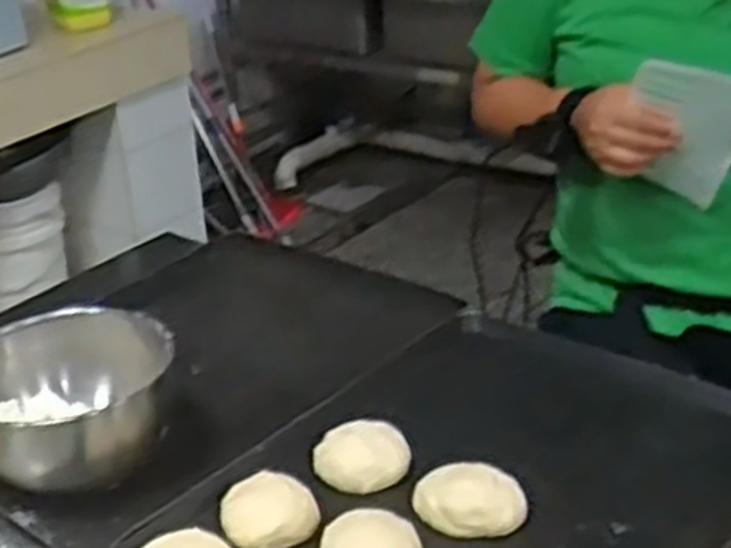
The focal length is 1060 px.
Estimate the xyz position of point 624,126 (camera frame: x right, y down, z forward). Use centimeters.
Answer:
(25.5, -14.8, 114.4)

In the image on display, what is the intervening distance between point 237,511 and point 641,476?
44.0 centimetres

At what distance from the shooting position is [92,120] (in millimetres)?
2633

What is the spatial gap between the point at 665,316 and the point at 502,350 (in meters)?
0.19

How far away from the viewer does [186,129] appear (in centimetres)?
289.9

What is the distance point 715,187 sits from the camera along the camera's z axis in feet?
3.80

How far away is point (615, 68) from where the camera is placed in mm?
1193

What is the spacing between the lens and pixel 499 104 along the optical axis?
4.263 feet

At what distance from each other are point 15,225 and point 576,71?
5.904ft

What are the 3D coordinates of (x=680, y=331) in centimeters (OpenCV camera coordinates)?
(33.7, 6.5, 123.2)

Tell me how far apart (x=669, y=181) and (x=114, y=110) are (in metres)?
1.77

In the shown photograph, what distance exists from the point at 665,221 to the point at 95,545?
69.2cm

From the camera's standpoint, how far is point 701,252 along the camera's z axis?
1.21 m

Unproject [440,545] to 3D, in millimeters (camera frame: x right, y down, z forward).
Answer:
(62, 235, 923)

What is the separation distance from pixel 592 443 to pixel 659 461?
67mm

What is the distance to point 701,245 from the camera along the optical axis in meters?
1.21

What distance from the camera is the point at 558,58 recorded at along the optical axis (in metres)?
1.30

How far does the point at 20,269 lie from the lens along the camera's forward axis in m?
2.68
